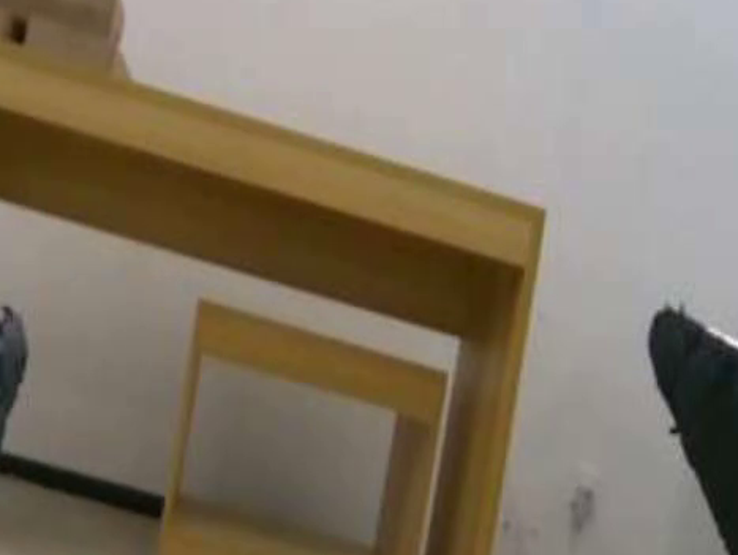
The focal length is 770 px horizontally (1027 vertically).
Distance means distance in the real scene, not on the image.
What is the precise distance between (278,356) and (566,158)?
1.09 m

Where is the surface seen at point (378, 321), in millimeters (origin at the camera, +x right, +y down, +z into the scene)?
(19, 102, 2278)

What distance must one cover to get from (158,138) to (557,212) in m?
1.27

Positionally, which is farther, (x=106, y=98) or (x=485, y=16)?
(x=485, y=16)

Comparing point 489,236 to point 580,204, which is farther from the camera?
point 580,204

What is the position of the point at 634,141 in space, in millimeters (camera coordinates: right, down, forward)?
(775, -297, 2390)

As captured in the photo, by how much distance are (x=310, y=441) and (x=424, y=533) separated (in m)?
0.42

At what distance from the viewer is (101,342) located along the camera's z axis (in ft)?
6.79

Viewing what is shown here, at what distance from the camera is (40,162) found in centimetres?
176.6

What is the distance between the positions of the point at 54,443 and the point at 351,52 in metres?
1.18

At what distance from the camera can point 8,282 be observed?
2028 millimetres

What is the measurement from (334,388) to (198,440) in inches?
22.48

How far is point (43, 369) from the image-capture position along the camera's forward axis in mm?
2024

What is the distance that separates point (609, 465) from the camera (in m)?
2.33

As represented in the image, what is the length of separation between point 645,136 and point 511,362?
1.03 meters

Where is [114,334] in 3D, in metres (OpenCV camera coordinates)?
(-0.720, 0.120, 2.078)

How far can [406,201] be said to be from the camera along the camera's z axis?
1.61 meters

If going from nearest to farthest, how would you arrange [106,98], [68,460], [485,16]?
[106,98] → [68,460] → [485,16]

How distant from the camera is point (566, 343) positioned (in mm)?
2325

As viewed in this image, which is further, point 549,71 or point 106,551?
point 549,71

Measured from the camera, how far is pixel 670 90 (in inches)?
95.21

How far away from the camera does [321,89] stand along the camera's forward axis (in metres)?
2.21

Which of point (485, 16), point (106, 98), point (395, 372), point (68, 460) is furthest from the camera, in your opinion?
point (485, 16)
